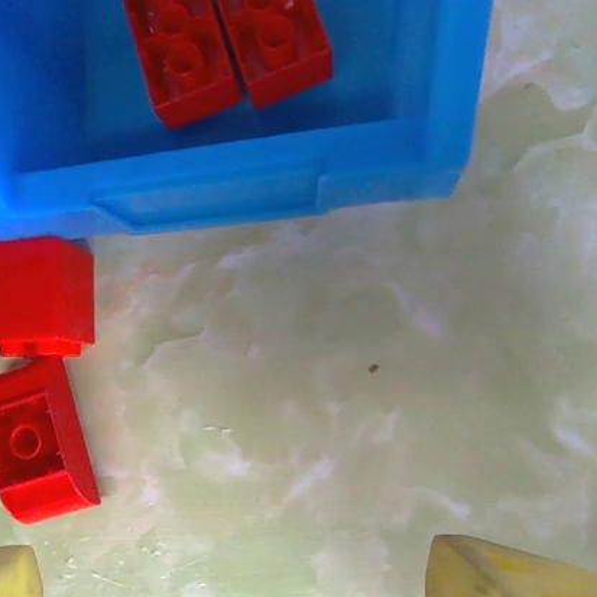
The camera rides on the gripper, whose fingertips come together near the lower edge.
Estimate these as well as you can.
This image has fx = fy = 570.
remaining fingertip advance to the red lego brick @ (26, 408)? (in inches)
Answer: around 4.7 in
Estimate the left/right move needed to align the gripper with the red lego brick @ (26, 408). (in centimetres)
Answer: 7.7 cm to the left
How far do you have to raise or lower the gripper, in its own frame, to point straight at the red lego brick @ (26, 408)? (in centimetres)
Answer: 4.0 cm down
